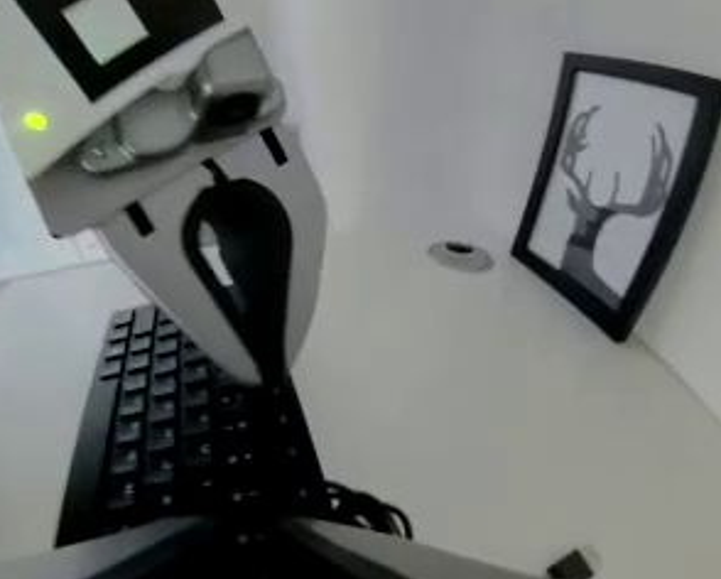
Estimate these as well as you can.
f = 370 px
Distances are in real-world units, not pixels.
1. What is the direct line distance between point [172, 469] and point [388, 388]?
5.4 inches
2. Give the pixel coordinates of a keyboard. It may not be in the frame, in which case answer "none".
[167, 420]
